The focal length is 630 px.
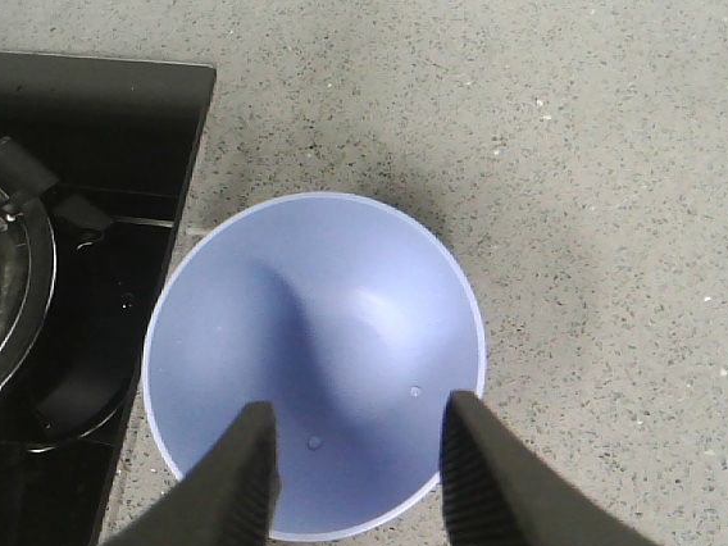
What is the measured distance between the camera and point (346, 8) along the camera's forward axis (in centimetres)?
41.2

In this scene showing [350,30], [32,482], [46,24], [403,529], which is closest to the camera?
[403,529]

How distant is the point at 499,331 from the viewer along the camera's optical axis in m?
0.334

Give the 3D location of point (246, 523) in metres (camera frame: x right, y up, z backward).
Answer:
(-0.017, -0.035, -0.089)

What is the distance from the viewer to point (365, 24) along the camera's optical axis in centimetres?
40.6

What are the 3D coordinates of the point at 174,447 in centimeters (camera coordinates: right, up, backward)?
(-8.0, -7.4, -26.6)

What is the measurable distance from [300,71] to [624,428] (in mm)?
280

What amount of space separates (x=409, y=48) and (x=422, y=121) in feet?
0.175

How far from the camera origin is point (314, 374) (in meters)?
0.331

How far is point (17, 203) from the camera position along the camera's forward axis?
14.55 inches

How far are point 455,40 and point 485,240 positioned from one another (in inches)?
5.32

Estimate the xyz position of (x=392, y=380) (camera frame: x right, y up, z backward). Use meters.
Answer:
(0.015, -0.055, -0.324)

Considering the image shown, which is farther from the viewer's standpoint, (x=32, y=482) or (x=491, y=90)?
(x=491, y=90)

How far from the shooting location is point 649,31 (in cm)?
38.1

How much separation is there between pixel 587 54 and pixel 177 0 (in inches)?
10.70

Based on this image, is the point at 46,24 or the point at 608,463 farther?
the point at 46,24

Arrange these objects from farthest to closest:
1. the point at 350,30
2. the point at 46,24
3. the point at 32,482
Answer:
the point at 46,24
the point at 350,30
the point at 32,482

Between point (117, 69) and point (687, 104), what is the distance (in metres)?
0.352

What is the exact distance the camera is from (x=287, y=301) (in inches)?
13.13

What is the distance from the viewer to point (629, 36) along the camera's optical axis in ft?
1.250

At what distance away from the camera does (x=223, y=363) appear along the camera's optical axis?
31.6 centimetres

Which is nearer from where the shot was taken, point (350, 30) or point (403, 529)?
point (403, 529)

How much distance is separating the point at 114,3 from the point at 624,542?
0.471m
